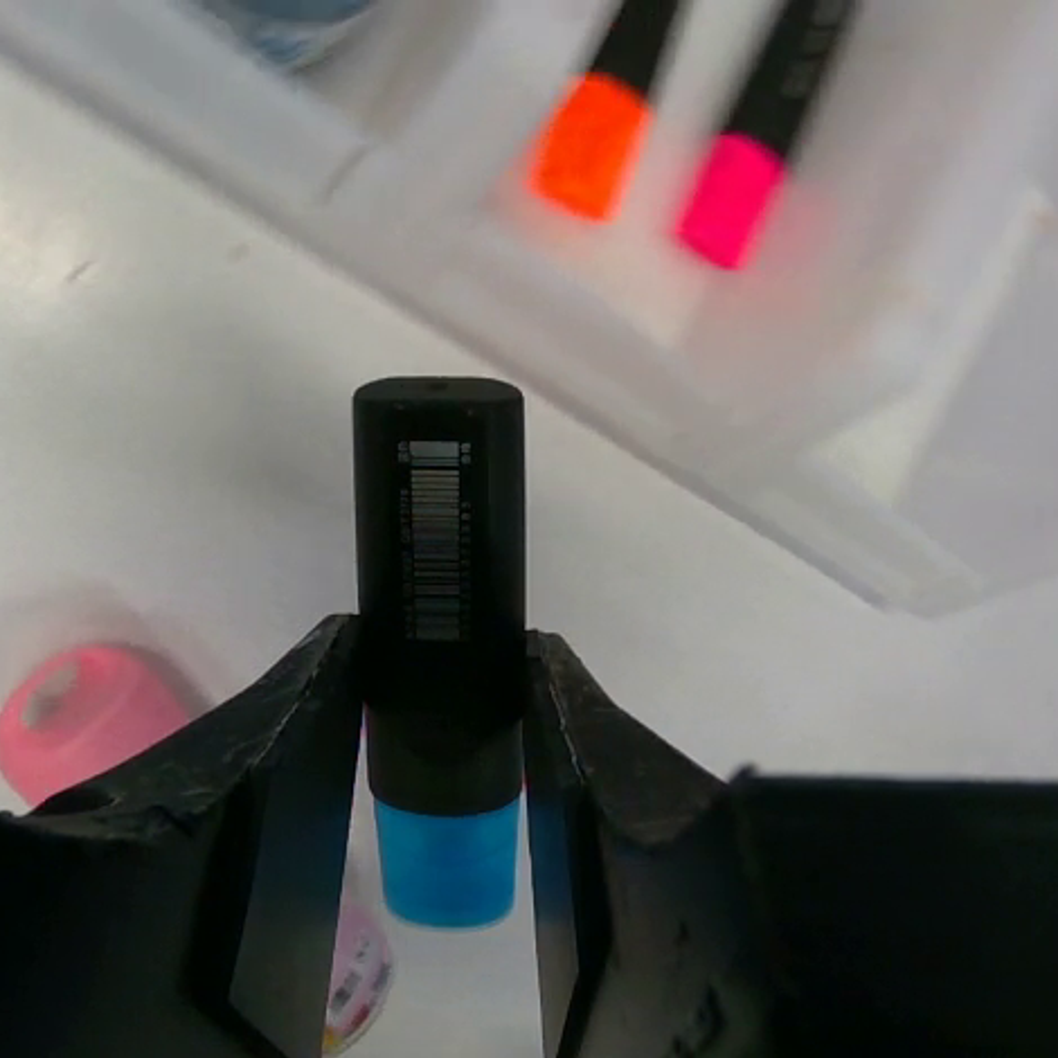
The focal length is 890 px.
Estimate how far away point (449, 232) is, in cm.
20.8
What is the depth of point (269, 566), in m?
0.255
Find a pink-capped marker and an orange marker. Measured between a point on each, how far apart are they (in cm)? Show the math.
Pink-capped marker: at (743, 169), depth ≈ 26.7 cm
Orange marker: at (590, 145), depth ≈ 24.2 cm
Difference in the image plane ≈ 5.0 cm
Depth difference = 26.7 − 24.2 = 2.5 cm
Total distance = √(difference in the image plane² + depth difference²) = √(5.0² + 2.5²) = 5.6 cm
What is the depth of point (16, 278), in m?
0.217
